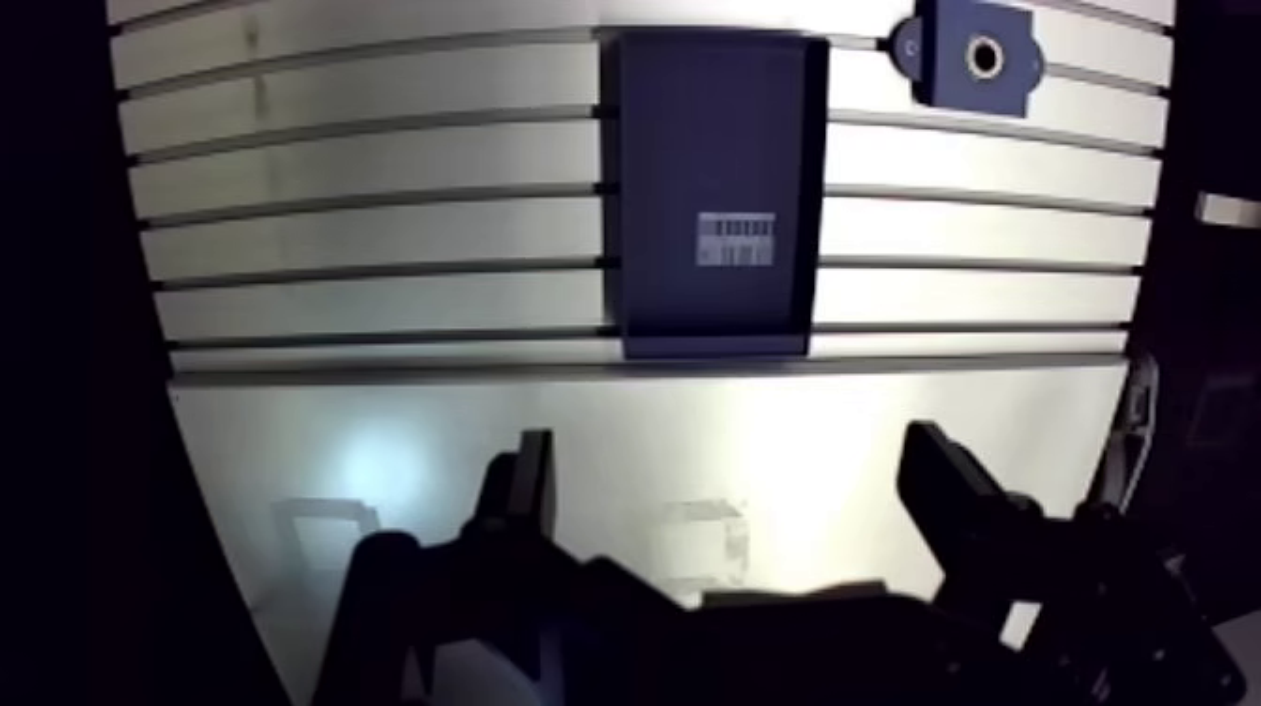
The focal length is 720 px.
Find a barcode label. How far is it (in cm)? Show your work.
Position in the image: (736, 237)
Opposite edges: (697, 239), (774, 239)
Apparent size = 774 − 697 = 77 px
Actual size ≈ 5.1 cm
Distance from the camera = focal length × actual size ÷ apparent size = 720 × 5.1 ÷ 77 = 47.7 cm
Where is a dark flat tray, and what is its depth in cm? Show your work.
Position in the image: (676, 149)
Opposite edges: (605, 193), (820, 193)
Apparent size = 820 − 605 = 215 px
Actual size ≈ 13.8 cm
Distance from the camera = focal length × actual size ÷ apparent size = 720 × 13.8 ÷ 215 = 46.2 cm
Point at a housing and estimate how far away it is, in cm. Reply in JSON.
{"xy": [965, 59], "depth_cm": 38.6}
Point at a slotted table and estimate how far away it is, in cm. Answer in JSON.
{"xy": [376, 226], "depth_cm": 46.1}
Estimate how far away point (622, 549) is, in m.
0.566
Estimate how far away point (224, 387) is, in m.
0.499
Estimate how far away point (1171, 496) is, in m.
1.790
